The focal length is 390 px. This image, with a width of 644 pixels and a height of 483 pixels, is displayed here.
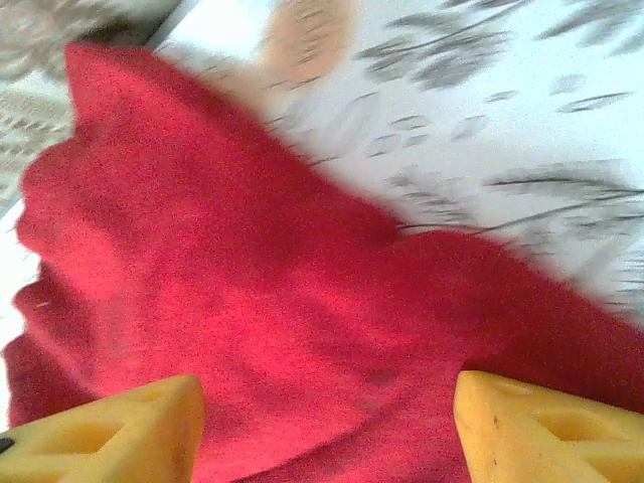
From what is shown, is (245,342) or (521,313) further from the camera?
(245,342)

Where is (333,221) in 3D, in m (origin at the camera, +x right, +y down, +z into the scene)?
(0.002, -0.005, 0.100)

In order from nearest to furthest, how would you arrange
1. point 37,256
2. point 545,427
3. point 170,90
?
point 545,427
point 170,90
point 37,256

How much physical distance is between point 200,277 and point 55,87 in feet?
0.419

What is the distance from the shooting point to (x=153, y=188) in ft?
0.415

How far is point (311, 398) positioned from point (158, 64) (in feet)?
0.384

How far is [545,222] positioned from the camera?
0.083 m

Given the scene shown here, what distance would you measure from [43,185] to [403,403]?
14.9 cm

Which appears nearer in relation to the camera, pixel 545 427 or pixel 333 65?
pixel 545 427

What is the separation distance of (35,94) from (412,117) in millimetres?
172

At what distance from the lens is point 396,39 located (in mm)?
96

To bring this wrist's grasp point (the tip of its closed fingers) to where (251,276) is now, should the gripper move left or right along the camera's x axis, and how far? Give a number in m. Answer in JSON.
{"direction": "left", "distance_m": 0.021}

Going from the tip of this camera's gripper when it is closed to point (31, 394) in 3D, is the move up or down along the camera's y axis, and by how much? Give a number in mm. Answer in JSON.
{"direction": "down", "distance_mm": 29}

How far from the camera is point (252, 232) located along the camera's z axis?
0.108 meters

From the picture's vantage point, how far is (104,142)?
0.137m

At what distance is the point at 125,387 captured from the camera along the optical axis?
13.9cm

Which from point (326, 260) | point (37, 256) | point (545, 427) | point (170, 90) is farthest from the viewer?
point (37, 256)

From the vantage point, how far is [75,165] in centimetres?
14.3

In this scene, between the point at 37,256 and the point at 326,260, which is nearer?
the point at 326,260

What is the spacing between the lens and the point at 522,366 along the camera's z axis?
8.1 cm

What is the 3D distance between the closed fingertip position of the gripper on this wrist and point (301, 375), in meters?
0.013

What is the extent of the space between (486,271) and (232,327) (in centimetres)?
7.0

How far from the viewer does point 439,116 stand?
0.303 feet

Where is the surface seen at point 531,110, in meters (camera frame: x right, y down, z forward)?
(0.044, -0.028, 0.083)

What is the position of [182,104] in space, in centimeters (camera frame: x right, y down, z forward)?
(-4.4, -4.2, 12.0)

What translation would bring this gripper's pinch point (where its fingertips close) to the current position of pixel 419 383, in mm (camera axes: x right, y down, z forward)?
(21, -2, -2)

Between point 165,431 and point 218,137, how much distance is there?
0.078 metres
